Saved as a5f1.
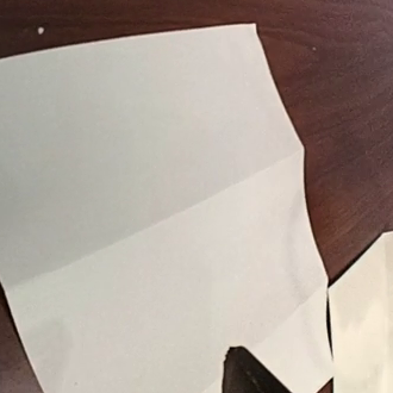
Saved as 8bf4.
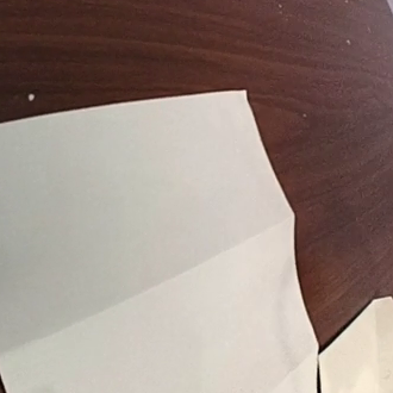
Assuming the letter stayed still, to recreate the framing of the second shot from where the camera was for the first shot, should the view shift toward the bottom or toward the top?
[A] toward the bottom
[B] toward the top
[B] toward the top
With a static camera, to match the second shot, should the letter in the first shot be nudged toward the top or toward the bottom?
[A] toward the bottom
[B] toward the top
[A] toward the bottom
